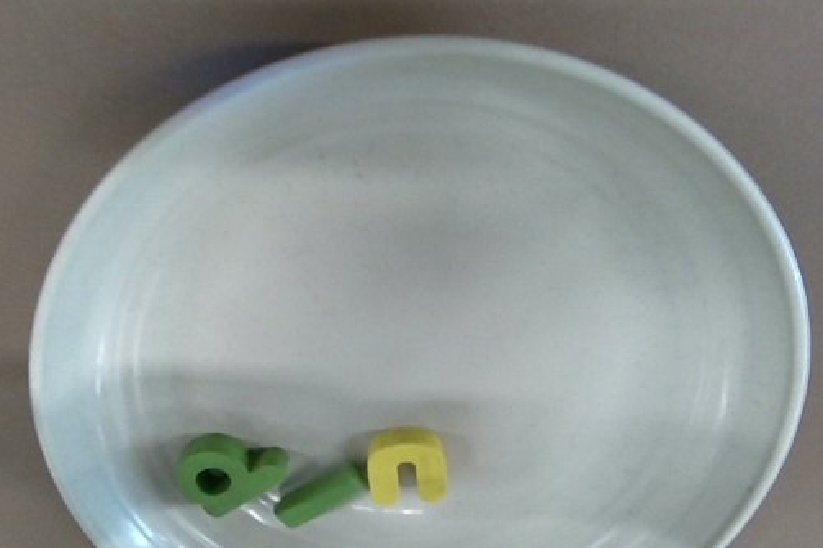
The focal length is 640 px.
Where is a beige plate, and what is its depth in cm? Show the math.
Location: (604, 215)
Opposite edges: (32, 394), (807, 308)
Size in the image = √((807 − 32)² + (394 − 308)²) = 780 px
Actual size ≈ 18.9 cm
Distance = focal length × actual size ÷ size in the image = 640 × 18.9 ÷ 780 = 15.5 cm
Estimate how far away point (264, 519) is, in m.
0.209
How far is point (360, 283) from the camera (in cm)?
16.8
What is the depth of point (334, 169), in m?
0.152
